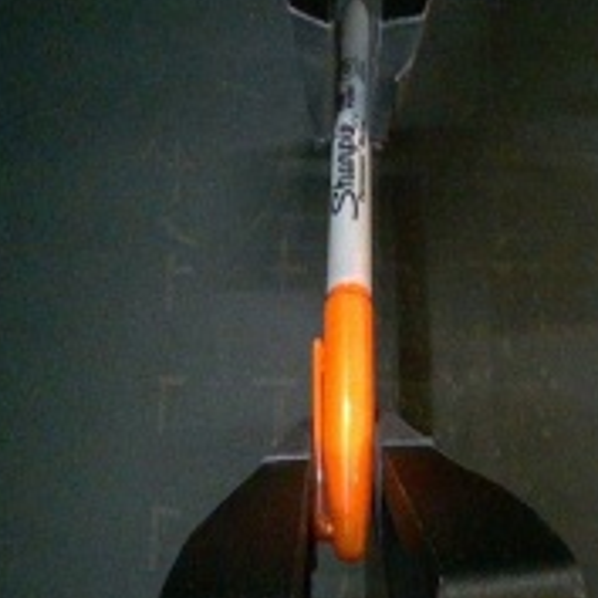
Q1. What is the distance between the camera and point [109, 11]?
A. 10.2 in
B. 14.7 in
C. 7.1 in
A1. A

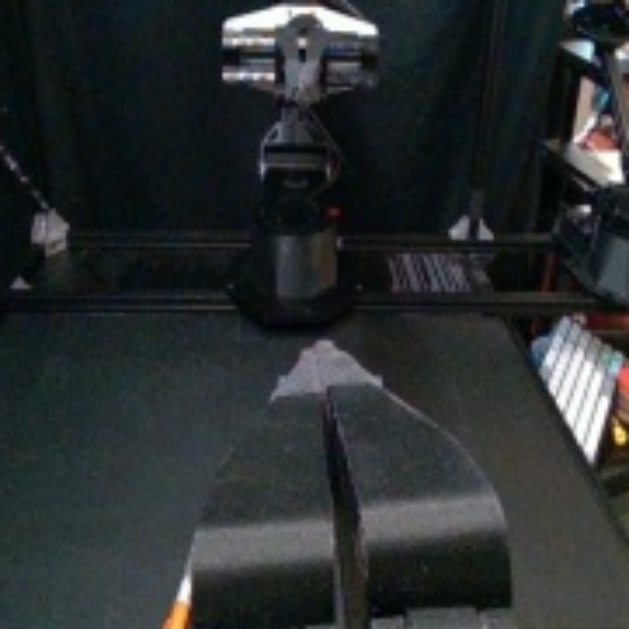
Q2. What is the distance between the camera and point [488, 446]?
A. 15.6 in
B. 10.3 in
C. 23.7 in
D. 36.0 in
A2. C

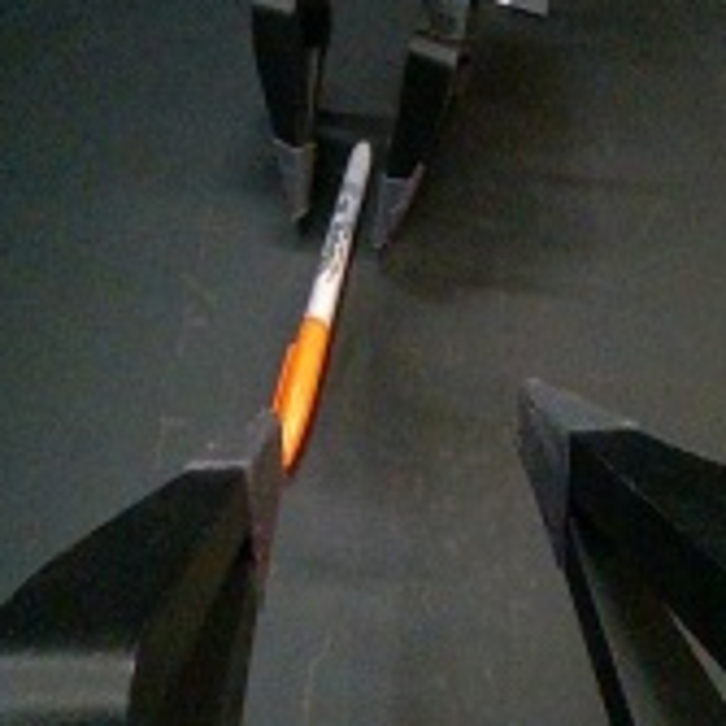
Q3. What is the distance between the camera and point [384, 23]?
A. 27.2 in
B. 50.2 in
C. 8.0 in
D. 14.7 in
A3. D

